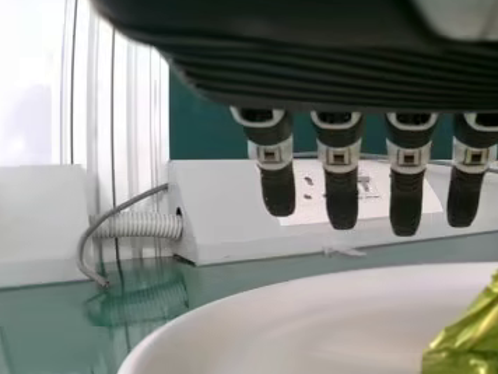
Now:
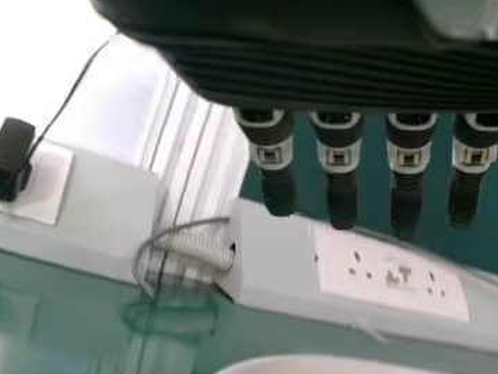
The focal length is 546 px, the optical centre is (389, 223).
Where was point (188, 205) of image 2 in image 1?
[121, 184]
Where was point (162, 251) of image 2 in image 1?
[110, 238]
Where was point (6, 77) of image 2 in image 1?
out of view
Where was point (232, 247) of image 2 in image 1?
[178, 211]
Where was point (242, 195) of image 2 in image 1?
[173, 158]
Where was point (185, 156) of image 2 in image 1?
[103, 138]
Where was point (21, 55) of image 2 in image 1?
out of view
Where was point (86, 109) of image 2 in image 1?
out of view
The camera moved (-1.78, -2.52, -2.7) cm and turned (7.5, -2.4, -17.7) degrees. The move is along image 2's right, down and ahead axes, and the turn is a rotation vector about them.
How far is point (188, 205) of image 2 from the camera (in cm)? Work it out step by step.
Same point in image 1: (121, 184)
Lens distortion: too large to triangulate
Depth ≈ 50.0 cm
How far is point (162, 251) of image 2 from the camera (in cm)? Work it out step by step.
Same point in image 1: (110, 238)
Lens distortion: too large to triangulate
Depth ≈ 45.5 cm
